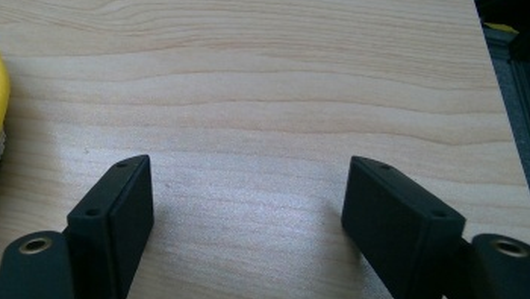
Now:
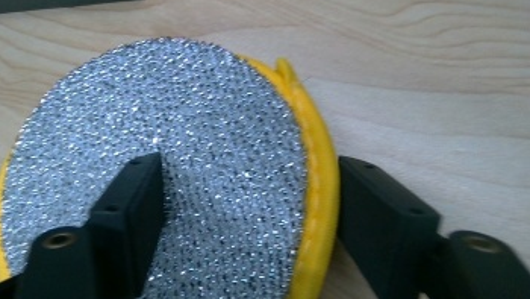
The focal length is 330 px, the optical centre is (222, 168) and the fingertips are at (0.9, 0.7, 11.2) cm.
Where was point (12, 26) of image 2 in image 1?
out of view
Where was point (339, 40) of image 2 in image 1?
[54, 28]
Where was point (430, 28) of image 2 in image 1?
[125, 13]
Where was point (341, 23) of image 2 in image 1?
[55, 17]
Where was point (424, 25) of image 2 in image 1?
[121, 12]
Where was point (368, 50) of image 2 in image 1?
[77, 32]
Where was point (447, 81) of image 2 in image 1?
[137, 44]
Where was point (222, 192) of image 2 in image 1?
out of view
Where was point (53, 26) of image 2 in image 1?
out of view
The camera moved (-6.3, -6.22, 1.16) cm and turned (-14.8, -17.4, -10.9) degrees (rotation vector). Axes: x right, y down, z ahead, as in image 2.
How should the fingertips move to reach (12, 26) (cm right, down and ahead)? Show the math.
Match in image 1: out of view, so can't triangulate
Estimated depth ≈ 17.3 cm
Right of the camera = (x − centre x) × depth ÷ focal length = (12 − 222) × 17.3 ÷ 330 = -11.0 cm
Down from the camera = (y − centre y) × depth ÷ focal length = (26 − 168) × 17.3 ÷ 330 = -7.4 cm
Offset = (right, down, depth) − fingertips = (-11.0, -7.4, 17.3) − (0.9, 0.7, 11.2) = (-11.9, -8.1, 6.1) cm
Would closing now pinch that exact spot? no
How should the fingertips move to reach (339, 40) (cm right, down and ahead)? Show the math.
Match in image 1: (54, 28)
Lens distortion: small
Corrected for the turn = (54, 28) rotated by (14.8, 17.4, 10.9) degrees = (188, -91)
Shift in x = 188 − 339 = -151 px
Pixels from centre = 188 − 222 = -34 px
Depth = (focal length × move right − pixels from centre × move ahead) ÷ shift = (330 × (-6.3) − (-34) × 1.16) ÷ (-151) = (-2079 − (-39.44)) ÷ (-151) = -2039.56 ÷ (-151) = 13.5 cm
Right of the camera = (x − centre x) × depth ÷ focal length = (339 − 222) × 13.5 ÷ 330 = 4.8 cm
Down from the camera = (y − centre y) × depth ÷ focal length = (40 − 168) × 13.5 ÷ 330 = -5.2 cm
Offset = (right, down, depth) − fingertips = (4.8, -5.2, 13.5) − (0.9, 0.7, 11.2) = (3.9, -5.9, 2.3) cm
Would closing now pinch that exact spot? no
